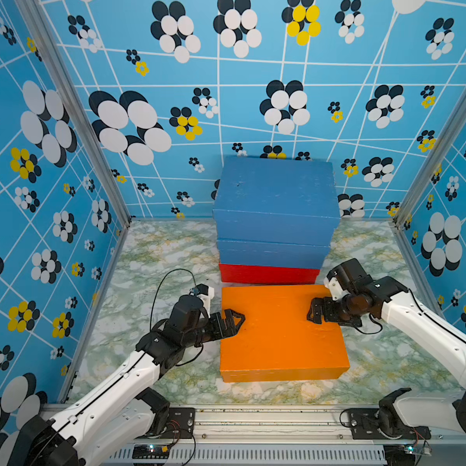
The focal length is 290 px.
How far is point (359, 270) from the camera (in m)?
0.662
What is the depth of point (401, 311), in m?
0.533
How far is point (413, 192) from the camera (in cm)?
112.2
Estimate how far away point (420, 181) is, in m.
1.078
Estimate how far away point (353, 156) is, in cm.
103.9
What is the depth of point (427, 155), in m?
1.026
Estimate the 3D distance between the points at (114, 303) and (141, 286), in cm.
10.2
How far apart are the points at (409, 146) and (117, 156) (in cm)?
104.2
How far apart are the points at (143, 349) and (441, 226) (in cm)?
104.0
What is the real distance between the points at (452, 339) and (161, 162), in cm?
99.3
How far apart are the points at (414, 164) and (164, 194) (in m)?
0.971
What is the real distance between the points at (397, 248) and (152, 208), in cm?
102.6
